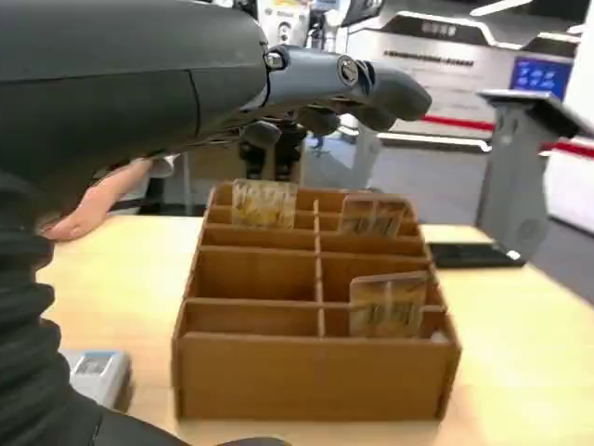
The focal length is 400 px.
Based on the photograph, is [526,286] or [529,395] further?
[526,286]

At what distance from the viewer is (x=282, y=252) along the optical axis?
32.3 centimetres

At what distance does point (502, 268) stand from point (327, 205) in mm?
357

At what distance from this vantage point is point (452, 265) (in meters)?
0.563

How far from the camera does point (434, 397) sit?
0.283 meters

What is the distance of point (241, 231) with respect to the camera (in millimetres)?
345

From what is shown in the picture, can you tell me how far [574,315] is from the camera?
456 mm

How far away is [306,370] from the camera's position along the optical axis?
0.271 metres

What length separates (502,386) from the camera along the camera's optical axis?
12.79 inches

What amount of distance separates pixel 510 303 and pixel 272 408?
0.348 meters

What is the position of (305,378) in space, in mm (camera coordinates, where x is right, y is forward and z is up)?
(6, 272, -106)

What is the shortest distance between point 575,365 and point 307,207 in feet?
0.955

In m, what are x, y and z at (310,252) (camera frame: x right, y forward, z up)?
(0.011, 0.327, -0.024)

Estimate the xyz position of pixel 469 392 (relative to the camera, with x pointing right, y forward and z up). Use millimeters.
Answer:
(141, 319, -139)

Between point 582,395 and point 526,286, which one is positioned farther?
point 526,286

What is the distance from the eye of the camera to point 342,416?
28.3 cm

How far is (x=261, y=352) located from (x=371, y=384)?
8.1 cm

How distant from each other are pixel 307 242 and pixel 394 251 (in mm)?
77

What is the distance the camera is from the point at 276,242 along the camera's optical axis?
1.131ft

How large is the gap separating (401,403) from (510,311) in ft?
0.825

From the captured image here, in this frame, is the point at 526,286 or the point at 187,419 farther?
the point at 526,286
